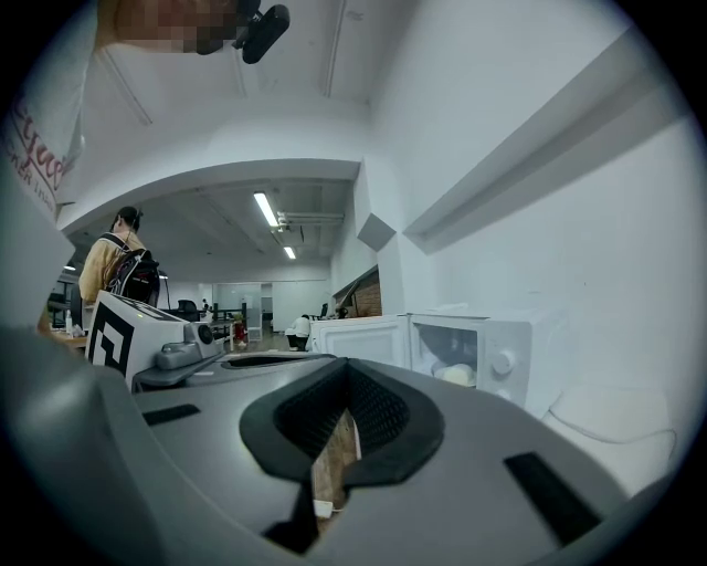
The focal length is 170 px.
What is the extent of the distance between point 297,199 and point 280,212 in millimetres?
437

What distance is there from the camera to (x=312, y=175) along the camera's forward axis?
4.141 ft

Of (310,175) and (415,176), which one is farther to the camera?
(310,175)

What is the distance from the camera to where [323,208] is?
3.334 meters

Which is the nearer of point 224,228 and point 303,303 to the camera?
point 224,228

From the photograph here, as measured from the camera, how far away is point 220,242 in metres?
4.453

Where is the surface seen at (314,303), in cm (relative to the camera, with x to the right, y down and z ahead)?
(-118.2, 76.9, 507.3)

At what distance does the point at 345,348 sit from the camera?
0.554 m

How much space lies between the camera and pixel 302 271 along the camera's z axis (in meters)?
5.124

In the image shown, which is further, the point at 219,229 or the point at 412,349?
the point at 219,229

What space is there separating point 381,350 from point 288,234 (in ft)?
14.138

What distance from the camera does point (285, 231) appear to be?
12.270 feet

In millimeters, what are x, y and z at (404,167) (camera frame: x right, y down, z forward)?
(319, -675, 878)

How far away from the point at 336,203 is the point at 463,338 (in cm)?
324.5

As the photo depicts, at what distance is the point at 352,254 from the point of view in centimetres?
262.7

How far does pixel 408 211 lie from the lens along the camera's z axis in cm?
90.2

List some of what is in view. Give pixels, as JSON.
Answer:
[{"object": "backpack", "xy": [120, 266]}]

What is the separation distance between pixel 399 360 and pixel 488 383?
36.1 cm
